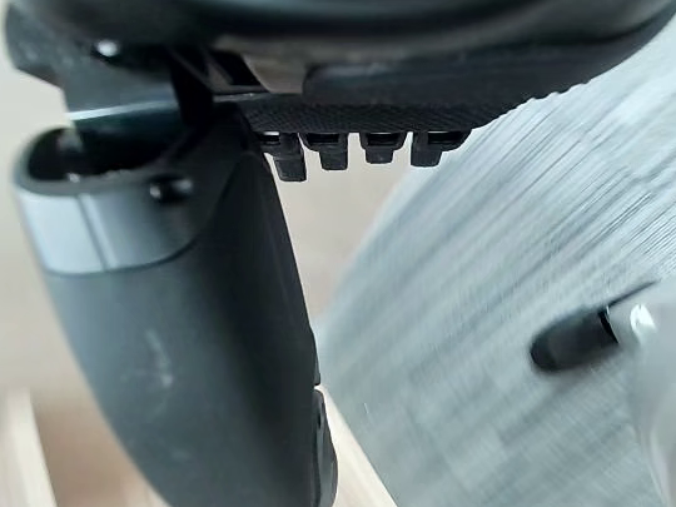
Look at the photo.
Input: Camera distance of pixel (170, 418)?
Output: It's 0.06 metres away.
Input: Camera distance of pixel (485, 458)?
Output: It's 0.54 metres away.
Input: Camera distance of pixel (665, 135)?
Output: It's 0.48 metres away.
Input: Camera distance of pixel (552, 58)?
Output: It's 0.05 metres away.
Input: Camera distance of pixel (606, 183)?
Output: It's 0.51 metres away.
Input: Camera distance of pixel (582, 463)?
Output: It's 0.48 metres away.
